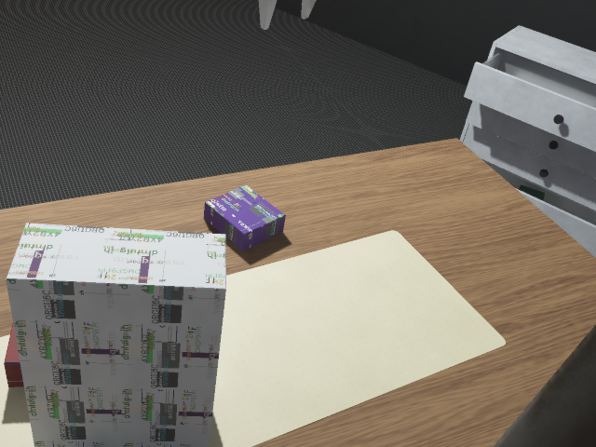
please estimate depth for the box at column 244, row 217
Use centimetres. Round it.
Answer: 86cm
need distance the surface at column 59, row 227 to the box at column 244, row 217
Use centimetres. Round it.
Answer: 36cm
How far off is the surface at column 559, row 341 from whoever took this picture in centimetres? Round it.
Answer: 81cm
Tell me: the surface at column 68, row 440 or the surface at column 467, row 339, which is nearer the camera?
Answer: the surface at column 68, row 440
